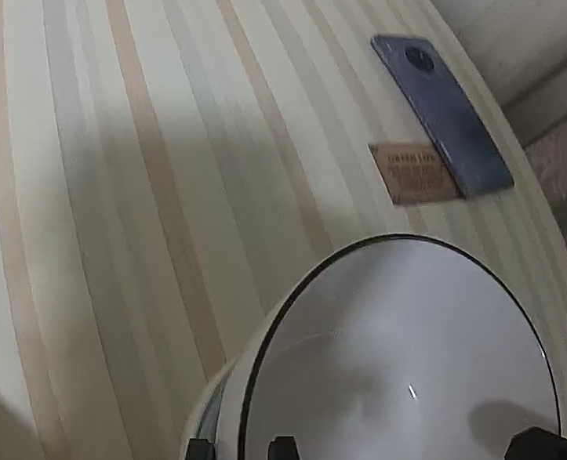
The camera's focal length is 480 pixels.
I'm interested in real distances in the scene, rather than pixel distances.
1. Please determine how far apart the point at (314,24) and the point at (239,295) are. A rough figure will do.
24 centimeters
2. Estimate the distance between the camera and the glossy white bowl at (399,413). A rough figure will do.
16 centimeters
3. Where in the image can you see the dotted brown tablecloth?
no dotted brown tablecloth in view
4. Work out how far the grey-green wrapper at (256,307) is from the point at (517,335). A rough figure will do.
grey-green wrapper not found
